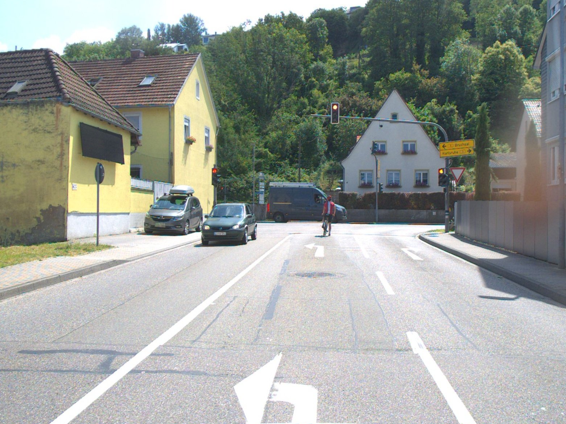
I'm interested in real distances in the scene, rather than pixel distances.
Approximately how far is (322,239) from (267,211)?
20.8m

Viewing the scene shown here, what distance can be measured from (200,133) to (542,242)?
24.0m

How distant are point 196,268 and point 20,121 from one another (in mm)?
11133

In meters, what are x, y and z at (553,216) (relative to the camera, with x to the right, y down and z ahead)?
(6.58, 0.10, 14.24)

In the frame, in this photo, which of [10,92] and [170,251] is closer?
[170,251]

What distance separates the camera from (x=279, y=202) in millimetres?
43775

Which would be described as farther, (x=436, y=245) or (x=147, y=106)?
(x=147, y=106)

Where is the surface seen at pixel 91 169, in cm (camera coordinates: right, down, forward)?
(-703, -149, 2149)

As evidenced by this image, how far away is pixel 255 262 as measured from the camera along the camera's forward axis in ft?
47.7

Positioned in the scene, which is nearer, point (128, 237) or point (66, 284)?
point (66, 284)

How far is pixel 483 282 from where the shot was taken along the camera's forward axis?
39.2 feet

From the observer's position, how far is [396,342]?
263 inches

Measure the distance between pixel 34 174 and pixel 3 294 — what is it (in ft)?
40.3

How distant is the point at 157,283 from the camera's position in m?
11.0

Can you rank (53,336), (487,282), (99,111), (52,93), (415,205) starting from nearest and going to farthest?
(53,336) < (487,282) < (52,93) < (99,111) < (415,205)

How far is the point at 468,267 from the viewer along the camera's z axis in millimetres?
14548

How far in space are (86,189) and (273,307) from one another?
14.5 metres

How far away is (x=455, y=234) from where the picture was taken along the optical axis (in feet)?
85.5

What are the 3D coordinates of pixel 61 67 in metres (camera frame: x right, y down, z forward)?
(-8.68, -5.39, 22.90)

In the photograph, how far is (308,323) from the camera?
297 inches

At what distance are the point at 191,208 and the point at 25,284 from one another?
15990 mm

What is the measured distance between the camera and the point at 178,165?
31244 millimetres

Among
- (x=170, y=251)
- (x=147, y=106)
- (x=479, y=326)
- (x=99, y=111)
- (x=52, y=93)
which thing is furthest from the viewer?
(x=147, y=106)
